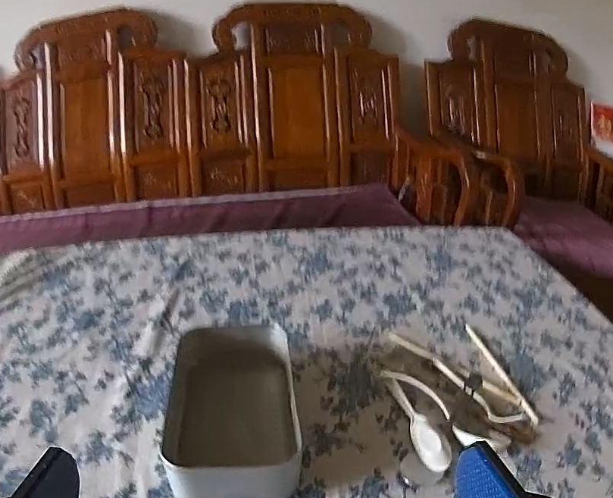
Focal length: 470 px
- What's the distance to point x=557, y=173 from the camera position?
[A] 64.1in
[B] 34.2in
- A
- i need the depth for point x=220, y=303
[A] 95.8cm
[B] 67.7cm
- B
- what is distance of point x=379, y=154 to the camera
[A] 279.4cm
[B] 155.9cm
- B
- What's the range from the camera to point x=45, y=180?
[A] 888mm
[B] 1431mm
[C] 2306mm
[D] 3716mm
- B
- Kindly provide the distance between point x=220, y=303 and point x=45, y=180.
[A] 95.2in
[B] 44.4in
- B
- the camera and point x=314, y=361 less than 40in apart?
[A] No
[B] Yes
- B
